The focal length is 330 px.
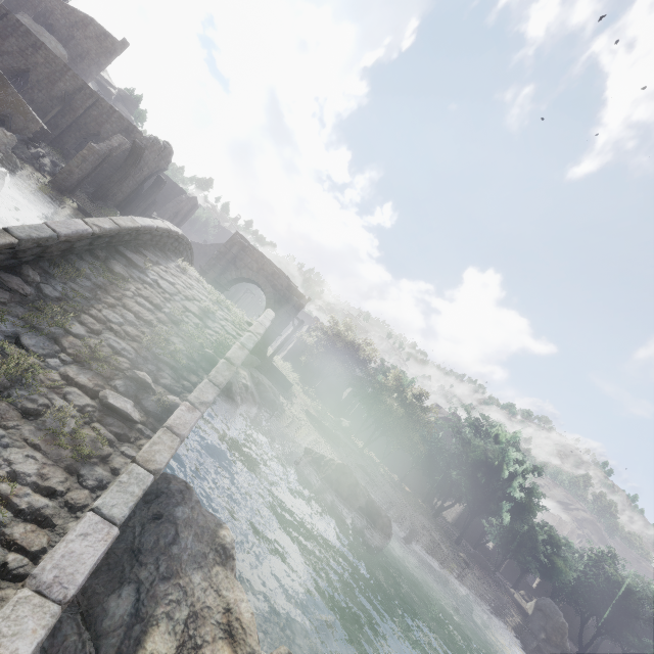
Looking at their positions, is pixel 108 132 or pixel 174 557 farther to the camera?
pixel 108 132

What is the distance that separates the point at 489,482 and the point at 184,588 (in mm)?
34540

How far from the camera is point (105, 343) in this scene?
5.50 m

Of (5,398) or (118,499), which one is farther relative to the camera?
(5,398)

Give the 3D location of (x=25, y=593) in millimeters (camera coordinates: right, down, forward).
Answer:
(-2052, 1809, 2223)

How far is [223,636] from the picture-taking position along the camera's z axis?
3.74 m

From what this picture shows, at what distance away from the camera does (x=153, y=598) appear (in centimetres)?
357

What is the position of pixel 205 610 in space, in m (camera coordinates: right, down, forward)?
(-1.42, 3.33, 3.84)

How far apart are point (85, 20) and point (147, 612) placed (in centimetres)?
8356

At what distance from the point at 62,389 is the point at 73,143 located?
38493mm

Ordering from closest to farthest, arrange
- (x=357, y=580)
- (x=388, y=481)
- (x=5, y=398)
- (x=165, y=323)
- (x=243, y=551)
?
(x=5, y=398) < (x=165, y=323) < (x=243, y=551) < (x=357, y=580) < (x=388, y=481)

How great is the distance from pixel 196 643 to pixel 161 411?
304 centimetres

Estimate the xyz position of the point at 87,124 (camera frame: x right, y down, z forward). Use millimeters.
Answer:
(-22946, -19424, 31312)

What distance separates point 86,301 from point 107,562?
13.6 feet

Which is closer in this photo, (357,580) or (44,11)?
(357,580)

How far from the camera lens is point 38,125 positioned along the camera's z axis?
22.1 meters

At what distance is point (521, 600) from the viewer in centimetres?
3400

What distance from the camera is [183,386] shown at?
19.8 feet

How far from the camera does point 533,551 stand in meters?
33.2

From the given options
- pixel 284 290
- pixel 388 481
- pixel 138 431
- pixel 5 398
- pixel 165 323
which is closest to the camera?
pixel 5 398

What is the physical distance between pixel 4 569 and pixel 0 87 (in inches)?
1271

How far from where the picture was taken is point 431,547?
25141mm

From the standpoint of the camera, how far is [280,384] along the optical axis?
82.3ft
